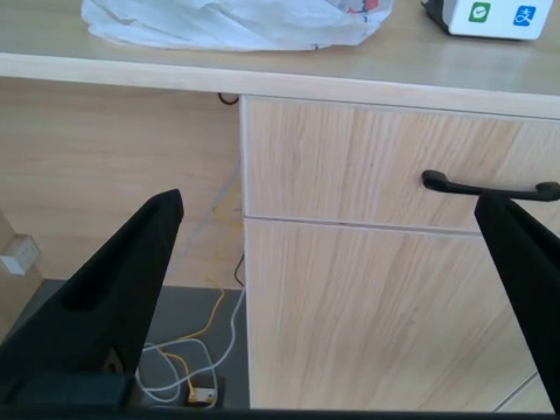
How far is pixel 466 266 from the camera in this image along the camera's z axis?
0.407m

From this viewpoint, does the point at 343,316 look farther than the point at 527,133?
Yes

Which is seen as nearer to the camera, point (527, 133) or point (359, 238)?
point (527, 133)

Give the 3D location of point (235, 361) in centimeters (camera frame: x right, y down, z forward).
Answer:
(-12.9, 43.8, 111.4)

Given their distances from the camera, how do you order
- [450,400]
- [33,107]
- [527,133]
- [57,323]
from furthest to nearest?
1. [33,107]
2. [450,400]
3. [527,133]
4. [57,323]

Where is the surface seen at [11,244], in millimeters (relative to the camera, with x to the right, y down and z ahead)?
(-762, 98, 1133)

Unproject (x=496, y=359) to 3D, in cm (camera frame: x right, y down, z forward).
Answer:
(32.1, 22.3, 54.5)

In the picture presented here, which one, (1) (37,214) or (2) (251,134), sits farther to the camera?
(1) (37,214)

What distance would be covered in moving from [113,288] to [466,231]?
36.0 cm

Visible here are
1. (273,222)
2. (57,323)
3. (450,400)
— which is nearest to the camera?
(57,323)

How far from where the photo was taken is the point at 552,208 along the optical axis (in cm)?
34.3

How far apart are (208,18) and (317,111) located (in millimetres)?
108

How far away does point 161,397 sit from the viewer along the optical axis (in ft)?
3.453

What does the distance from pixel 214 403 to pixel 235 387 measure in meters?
0.066

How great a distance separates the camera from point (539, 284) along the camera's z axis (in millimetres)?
91

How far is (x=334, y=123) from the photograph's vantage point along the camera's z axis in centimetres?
29.9

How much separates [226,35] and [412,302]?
35.6 cm

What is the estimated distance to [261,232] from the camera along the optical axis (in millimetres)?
388

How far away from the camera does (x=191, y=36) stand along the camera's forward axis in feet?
0.985

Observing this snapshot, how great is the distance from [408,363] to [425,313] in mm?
138

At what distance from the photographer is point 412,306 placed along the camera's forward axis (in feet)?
1.518

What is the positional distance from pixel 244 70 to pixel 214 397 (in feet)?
3.268

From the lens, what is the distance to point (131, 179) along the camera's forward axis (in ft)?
3.280
